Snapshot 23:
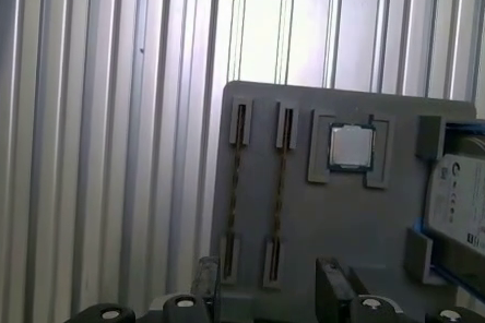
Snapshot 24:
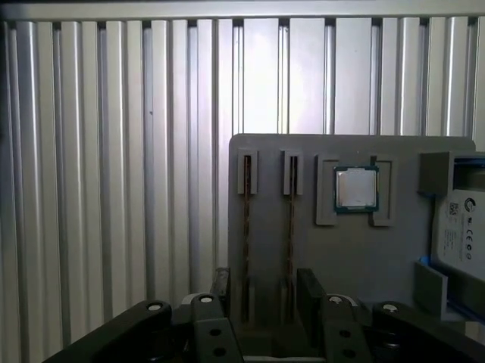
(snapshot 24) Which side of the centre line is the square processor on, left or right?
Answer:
Right.
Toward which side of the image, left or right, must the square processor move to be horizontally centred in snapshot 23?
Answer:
Left.
